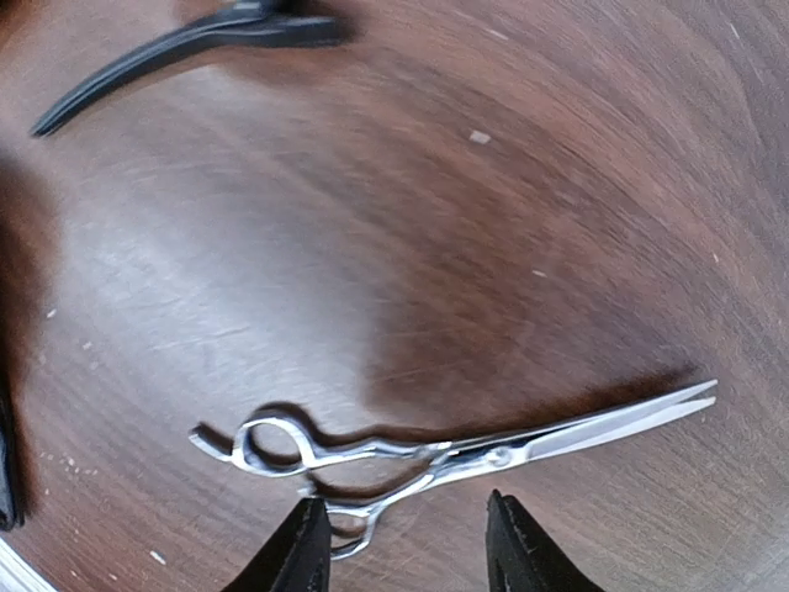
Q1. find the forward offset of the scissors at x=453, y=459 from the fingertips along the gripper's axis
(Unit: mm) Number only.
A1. 27

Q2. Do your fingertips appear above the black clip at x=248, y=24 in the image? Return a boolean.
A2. false

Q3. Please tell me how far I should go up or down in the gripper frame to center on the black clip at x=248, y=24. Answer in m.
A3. up 0.114

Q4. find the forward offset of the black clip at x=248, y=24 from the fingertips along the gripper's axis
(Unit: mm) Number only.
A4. 39

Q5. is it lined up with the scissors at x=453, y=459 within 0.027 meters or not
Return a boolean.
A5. true

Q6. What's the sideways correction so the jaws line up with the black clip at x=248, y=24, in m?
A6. left 0.039

